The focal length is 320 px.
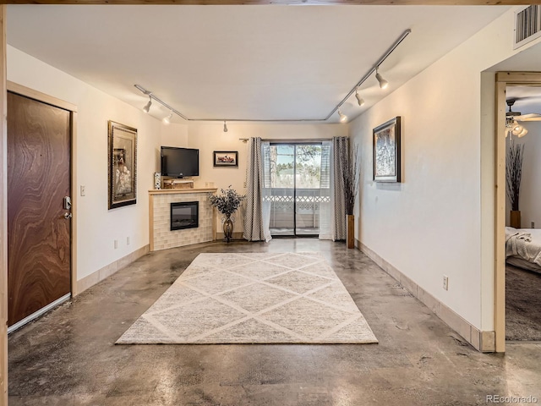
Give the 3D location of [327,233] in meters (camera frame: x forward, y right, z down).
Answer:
(6.95, 1.23, 0.66)

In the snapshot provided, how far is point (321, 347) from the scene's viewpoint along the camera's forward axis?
2.42m

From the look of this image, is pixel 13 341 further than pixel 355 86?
No

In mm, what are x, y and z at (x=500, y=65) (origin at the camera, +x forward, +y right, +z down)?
(2230, 1583, -947)

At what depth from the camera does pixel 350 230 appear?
237 inches

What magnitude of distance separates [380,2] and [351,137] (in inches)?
207

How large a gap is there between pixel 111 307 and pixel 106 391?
4.74 feet

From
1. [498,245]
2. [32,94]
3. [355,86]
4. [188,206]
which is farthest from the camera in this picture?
[188,206]

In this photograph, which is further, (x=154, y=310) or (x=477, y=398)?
(x=154, y=310)

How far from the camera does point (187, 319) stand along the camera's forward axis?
9.48 ft

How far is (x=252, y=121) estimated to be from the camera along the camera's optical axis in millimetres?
6359

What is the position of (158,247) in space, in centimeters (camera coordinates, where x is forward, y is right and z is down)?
(592, -205, 81)

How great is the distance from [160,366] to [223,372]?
1.45 ft

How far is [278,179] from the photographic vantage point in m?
7.15

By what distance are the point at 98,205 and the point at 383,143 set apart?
12.6 feet

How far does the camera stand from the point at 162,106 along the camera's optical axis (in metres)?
5.13

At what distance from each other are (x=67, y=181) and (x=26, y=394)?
2.18 meters

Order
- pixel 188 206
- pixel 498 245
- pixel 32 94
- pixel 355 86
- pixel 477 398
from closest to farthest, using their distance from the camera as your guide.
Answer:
pixel 477 398 → pixel 498 245 → pixel 32 94 → pixel 355 86 → pixel 188 206

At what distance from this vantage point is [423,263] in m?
3.37

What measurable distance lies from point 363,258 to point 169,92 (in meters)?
3.84

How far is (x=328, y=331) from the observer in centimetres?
263

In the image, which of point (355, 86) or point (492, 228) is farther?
point (355, 86)

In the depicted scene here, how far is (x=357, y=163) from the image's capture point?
241 inches
